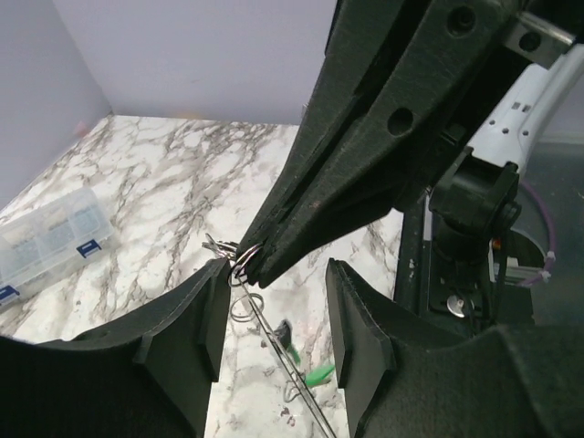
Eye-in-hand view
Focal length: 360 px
Prompt: Estimate how far from the lens the green key at [319, 372] is.
Options: 193.3 centimetres | 66.8 centimetres | 113.7 centimetres | 39.3 centimetres
Response: 39.3 centimetres

Prompt: Between the surface at [215, 79] and the surface at [378, 376], which is nearer the lens?
Options: the surface at [378, 376] | the surface at [215, 79]
Response: the surface at [378, 376]

Prompt: distance camera the surface at [384, 136]
Options: 7.5 centimetres | 12.3 centimetres | 4.6 centimetres
Response: 12.3 centimetres

Prompt: What's the z-distance of the surface at [341, 345] from the camera?
Options: 25.2 centimetres | 11.8 centimetres
Response: 11.8 centimetres

Prompt: Measure the surface at [560, 221] to the green key at [319, 372], straight line.
Options: 26.1 centimetres | 39.4 centimetres
Response: 39.4 centimetres

Prompt: Please report the distance between the lens and the surface at [560, 221].
Options: 49.2 centimetres | 27.3 centimetres | 89.0 centimetres | 160.7 centimetres
Response: 49.2 centimetres

